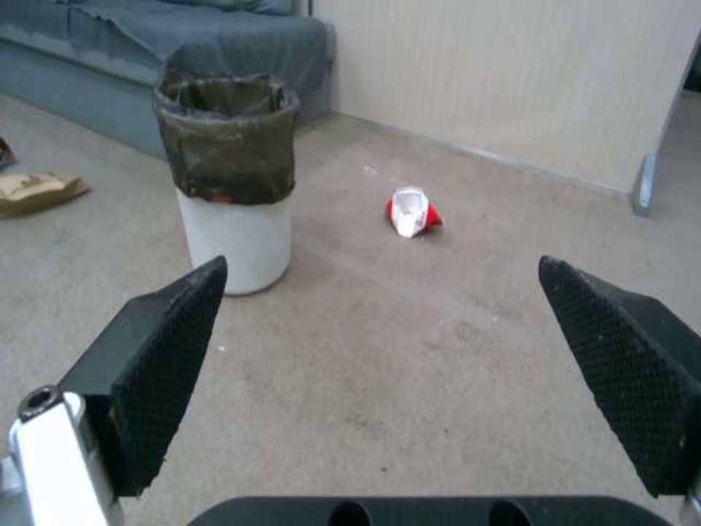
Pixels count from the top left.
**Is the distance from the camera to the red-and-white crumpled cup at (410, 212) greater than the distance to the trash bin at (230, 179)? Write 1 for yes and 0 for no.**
1

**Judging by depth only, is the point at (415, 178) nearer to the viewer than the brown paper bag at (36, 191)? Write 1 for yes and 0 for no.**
0

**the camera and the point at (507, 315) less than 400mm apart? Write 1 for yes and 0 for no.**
0

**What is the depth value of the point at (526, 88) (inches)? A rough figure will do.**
49in

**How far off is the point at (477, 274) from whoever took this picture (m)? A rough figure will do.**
0.76m

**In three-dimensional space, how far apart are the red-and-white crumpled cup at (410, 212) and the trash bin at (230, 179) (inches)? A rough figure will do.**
18in

